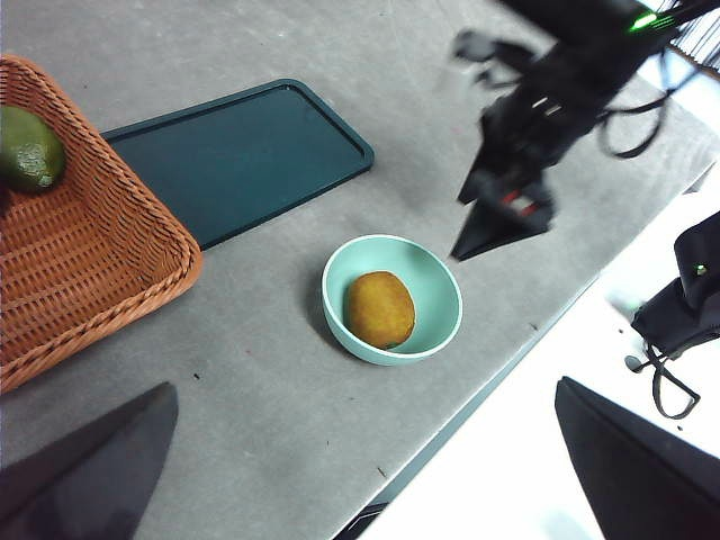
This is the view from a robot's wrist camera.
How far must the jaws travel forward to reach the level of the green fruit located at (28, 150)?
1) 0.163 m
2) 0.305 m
2)
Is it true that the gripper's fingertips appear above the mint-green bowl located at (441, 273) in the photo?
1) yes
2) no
2)
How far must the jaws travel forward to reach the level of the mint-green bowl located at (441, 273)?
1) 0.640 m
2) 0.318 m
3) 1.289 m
2)
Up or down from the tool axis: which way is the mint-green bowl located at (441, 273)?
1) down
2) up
1)
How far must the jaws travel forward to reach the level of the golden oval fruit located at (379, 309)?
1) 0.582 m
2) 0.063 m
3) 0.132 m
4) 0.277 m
4)
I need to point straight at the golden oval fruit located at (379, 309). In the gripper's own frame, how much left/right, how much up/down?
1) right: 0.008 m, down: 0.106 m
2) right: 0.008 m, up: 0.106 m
1)
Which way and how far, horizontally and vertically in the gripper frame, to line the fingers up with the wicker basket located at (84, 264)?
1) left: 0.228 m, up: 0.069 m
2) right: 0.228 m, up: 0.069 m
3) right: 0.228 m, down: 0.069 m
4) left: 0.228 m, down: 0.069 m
4)
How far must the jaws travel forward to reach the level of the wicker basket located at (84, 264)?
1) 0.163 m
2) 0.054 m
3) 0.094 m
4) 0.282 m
4)
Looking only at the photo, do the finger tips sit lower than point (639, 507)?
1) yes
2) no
2)
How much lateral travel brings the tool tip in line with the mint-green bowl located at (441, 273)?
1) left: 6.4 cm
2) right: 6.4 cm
2)
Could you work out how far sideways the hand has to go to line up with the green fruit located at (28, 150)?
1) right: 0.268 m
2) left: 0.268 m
2)
